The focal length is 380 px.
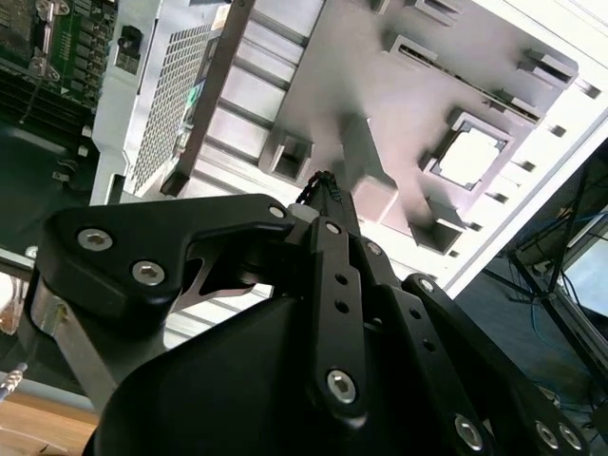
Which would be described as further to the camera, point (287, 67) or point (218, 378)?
point (287, 67)

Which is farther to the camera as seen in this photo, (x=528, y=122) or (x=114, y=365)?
(x=528, y=122)

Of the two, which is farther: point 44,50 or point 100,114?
point 44,50

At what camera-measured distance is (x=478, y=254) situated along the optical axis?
42.6 cm

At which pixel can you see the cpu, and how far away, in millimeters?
(471,160), 344 millimeters

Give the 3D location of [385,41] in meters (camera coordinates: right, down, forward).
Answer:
(0.068, -0.152, 0.310)

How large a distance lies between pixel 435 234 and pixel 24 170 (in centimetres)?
38.3

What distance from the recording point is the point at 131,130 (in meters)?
0.191

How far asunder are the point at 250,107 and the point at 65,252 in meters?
0.300

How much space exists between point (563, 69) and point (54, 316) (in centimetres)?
36.5

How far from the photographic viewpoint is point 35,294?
8.1 cm

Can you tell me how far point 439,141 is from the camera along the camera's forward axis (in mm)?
352

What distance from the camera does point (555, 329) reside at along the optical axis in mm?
1612

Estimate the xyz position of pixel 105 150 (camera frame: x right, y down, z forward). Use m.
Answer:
(-0.105, -0.040, 0.200)

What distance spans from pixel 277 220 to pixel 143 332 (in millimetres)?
51

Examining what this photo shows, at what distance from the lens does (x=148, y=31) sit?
164mm

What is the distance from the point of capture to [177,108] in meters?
0.269

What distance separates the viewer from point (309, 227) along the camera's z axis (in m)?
0.126
